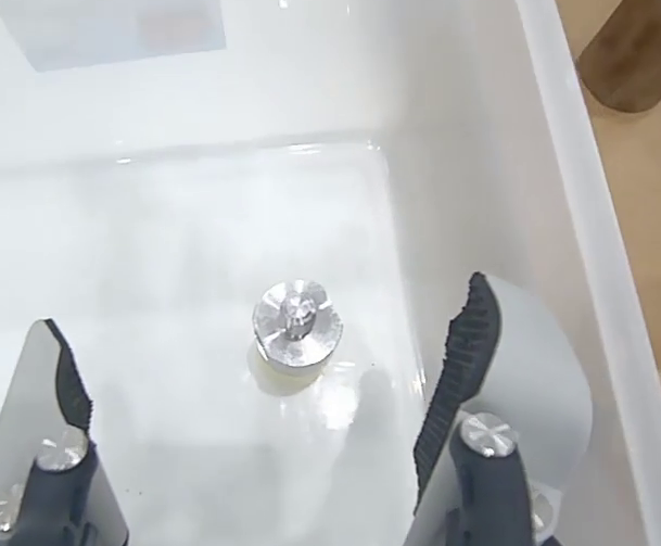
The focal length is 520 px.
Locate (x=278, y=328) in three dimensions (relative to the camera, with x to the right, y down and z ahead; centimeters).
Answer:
(-1.5, 1.5, 13.9)

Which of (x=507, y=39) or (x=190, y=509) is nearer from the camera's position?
(x=507, y=39)

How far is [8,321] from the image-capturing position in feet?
0.598

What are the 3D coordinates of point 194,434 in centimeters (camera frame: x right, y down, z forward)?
(-4.8, 5.7, 17.5)

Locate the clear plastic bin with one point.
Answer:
(564, 84)

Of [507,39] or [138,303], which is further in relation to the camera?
[138,303]

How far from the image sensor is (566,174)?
0.339 feet

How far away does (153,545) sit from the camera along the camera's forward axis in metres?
0.163

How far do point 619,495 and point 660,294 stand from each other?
0.137 meters

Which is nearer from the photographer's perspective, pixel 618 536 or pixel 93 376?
pixel 618 536

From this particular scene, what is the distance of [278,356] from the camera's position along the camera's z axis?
138 millimetres

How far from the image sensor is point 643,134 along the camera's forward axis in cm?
22.1

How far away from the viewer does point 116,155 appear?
0.671 feet

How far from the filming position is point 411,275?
0.636 feet

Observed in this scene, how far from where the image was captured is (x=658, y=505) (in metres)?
0.084

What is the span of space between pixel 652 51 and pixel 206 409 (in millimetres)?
203

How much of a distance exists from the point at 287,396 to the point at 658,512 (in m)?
0.120

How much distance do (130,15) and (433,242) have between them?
116mm
